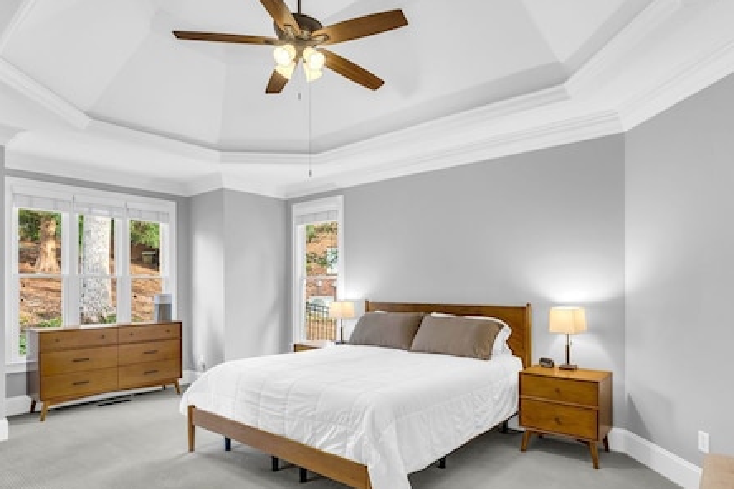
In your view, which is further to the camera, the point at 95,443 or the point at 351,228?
the point at 351,228

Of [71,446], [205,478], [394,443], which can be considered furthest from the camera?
[71,446]

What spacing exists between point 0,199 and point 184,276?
2348 mm

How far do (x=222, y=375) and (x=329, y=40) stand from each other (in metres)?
2.38

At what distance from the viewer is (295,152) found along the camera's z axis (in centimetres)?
530

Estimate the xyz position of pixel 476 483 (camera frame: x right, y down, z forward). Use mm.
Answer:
(730, 1589, 2953)

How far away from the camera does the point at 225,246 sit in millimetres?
5920

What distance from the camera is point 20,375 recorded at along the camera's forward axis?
494 centimetres

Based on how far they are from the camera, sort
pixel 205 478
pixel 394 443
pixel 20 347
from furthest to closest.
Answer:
pixel 20 347 > pixel 205 478 > pixel 394 443

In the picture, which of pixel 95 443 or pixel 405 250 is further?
pixel 405 250

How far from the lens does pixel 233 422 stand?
3.29 metres

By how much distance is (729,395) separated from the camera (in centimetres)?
258

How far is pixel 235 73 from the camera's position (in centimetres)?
441

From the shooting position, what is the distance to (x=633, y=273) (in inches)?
136

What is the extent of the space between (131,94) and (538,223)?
3704 mm

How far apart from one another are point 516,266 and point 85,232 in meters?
4.79

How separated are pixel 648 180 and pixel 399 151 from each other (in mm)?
2320

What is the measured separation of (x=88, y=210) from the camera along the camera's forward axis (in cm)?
561

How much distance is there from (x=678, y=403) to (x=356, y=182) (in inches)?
158

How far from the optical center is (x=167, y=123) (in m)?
4.71

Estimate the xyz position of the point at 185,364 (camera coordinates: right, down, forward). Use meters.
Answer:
(-2.39, 1.61, 6.25)

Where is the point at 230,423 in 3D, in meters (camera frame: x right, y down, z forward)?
(-0.97, 1.29, 3.32)
